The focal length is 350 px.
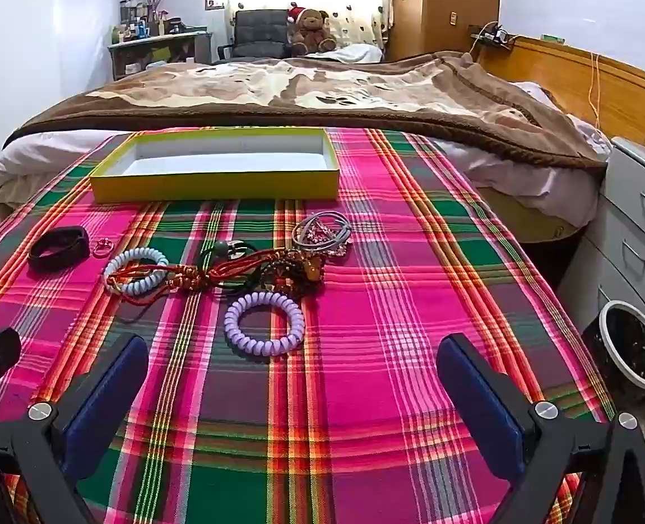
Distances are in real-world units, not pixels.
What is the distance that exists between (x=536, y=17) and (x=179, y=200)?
2099 mm

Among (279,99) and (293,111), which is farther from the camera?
(279,99)

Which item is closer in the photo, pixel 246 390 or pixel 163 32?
pixel 246 390

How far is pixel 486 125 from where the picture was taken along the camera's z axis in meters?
0.710

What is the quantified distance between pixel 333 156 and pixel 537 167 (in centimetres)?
60.8

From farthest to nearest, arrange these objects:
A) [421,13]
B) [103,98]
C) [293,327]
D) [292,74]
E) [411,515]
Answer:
[421,13], [292,74], [103,98], [293,327], [411,515]

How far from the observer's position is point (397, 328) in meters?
0.227

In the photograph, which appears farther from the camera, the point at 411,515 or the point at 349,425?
the point at 349,425

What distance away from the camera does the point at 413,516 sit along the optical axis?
0.420 feet

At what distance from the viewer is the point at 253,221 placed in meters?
0.318

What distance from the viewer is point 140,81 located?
107.1cm

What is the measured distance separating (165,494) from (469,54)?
7.074ft

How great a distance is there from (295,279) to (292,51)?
2581 millimetres

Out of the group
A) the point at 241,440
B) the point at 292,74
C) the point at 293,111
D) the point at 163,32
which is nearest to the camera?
the point at 241,440

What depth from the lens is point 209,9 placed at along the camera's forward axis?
7.039 ft

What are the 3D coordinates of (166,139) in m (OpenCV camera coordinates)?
(-0.221, -0.175, 0.434)

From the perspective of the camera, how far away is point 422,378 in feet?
0.638

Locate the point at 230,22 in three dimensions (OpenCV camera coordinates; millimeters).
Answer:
(-705, -1921, 2213)

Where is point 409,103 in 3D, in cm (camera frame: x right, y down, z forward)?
(32.3, -55.5, 111.2)

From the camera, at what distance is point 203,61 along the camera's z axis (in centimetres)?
220.2

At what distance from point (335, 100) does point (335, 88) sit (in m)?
0.224

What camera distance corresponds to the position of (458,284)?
26.7cm

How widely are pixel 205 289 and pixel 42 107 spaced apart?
1.999 m
